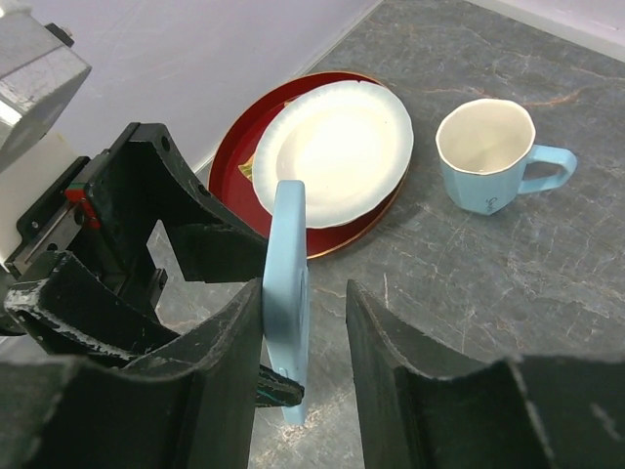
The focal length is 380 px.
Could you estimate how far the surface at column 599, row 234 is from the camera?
37.8 cm
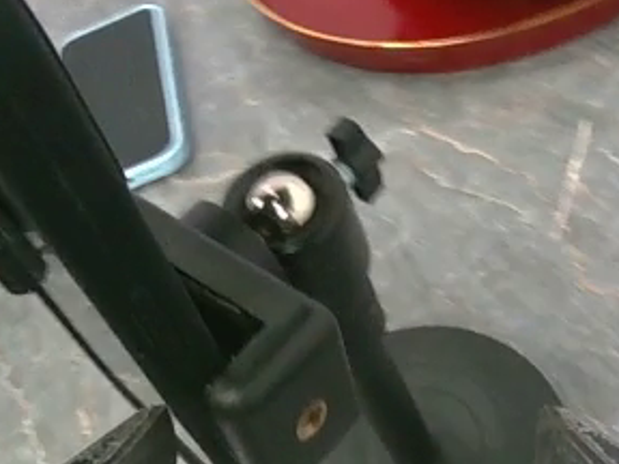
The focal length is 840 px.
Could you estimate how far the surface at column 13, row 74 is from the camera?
9.0 cm
